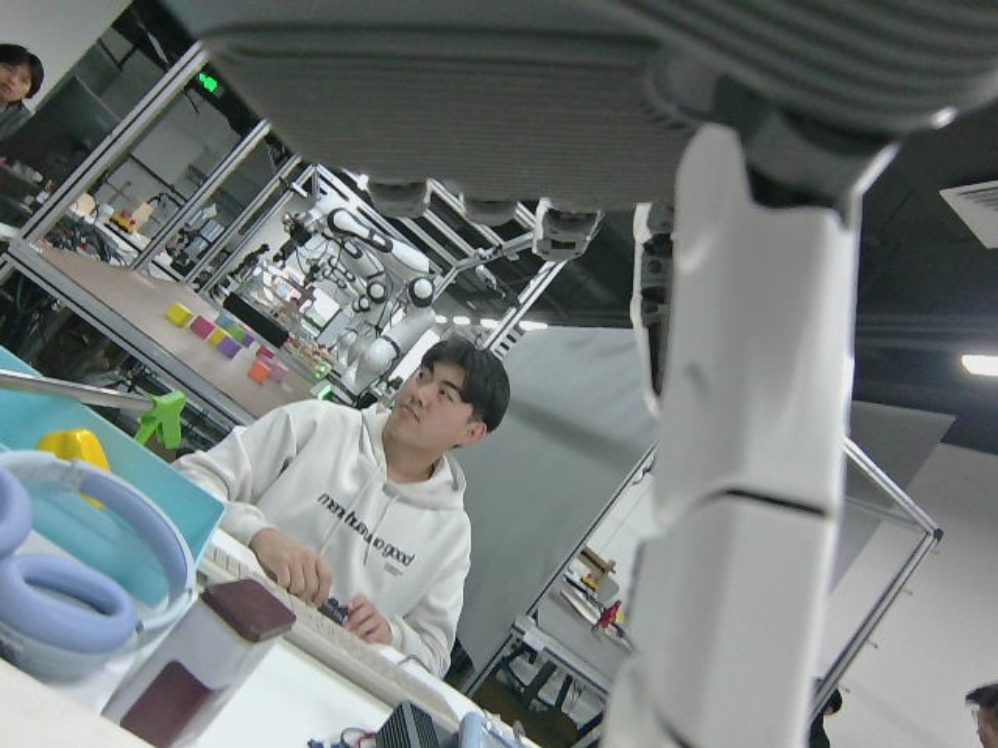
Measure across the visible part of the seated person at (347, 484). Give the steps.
Real size: about 52.3 cm
Opposite edges: (200, 451), (465, 511)
Size in the image = sqrt((465 - 200)^2 + (511 - 451)^2) = 272 px
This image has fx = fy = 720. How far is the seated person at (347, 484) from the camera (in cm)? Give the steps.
Distance = focal length * real size / size in the image = 720 * 52.3 / 272 = 138.4 cm
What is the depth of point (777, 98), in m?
0.071
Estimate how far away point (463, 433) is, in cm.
144.0
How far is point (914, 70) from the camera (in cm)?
6.7
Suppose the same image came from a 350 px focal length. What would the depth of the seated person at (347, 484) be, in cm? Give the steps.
Distance = focal length * real size / size in the image = 350 * 52.3 / 272 = 67.3 cm
